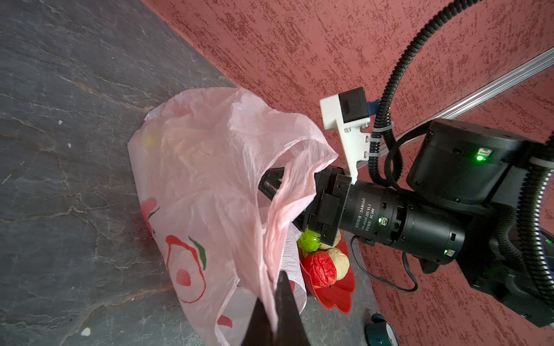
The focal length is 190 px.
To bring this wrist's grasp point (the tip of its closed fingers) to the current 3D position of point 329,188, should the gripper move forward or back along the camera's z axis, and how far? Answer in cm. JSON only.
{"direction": "forward", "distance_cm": 10.3}

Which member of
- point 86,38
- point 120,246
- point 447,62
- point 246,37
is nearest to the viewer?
point 120,246

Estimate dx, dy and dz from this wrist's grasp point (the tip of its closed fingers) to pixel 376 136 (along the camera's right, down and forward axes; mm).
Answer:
(100, -83, 97)

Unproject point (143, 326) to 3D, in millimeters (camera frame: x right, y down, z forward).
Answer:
(-137, 151, 202)

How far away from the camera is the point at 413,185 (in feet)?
0.615

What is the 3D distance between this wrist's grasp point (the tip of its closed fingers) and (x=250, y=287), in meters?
0.018

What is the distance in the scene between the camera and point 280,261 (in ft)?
0.287

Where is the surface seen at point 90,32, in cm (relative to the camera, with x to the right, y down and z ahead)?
(-29.3, -20.8, 30.8)

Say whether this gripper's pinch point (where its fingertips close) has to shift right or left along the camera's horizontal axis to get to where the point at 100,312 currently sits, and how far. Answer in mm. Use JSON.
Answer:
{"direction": "left", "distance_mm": 166}

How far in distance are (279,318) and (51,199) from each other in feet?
0.850

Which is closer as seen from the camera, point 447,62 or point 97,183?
point 97,183

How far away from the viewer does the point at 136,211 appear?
245mm

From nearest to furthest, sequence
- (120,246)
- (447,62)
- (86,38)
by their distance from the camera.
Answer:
1. (120,246)
2. (86,38)
3. (447,62)

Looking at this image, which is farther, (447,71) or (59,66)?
(447,71)

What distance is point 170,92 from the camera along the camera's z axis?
0.381 m

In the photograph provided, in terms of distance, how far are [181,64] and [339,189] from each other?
17.82 inches

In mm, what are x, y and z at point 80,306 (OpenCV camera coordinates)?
(-178, 115, 177)

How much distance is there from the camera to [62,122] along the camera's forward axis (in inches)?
8.97

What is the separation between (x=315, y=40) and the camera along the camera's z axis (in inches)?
21.47

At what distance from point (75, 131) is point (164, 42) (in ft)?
0.980

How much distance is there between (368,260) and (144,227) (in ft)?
2.711

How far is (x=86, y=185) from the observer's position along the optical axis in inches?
8.64

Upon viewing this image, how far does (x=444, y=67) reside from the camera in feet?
2.116

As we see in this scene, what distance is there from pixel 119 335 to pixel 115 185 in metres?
0.150

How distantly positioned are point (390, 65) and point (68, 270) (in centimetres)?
81.7

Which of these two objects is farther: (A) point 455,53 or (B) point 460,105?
(B) point 460,105

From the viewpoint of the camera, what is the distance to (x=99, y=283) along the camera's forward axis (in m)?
0.192
